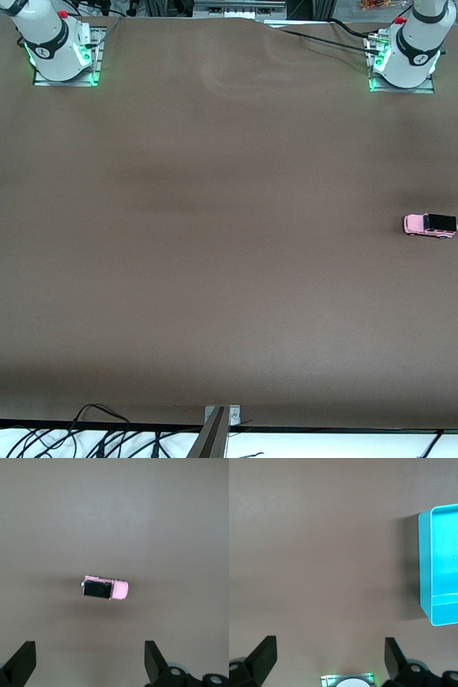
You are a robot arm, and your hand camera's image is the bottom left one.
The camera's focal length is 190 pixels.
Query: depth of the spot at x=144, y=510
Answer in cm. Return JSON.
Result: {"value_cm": 51.3}
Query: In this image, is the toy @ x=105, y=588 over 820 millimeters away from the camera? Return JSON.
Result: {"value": false}
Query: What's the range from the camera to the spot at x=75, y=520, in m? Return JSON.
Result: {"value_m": 0.505}
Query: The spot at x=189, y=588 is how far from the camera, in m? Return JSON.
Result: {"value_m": 0.558}
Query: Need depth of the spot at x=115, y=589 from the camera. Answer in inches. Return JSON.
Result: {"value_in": 20.1}
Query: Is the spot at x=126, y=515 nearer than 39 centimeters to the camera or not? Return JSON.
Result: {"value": false}
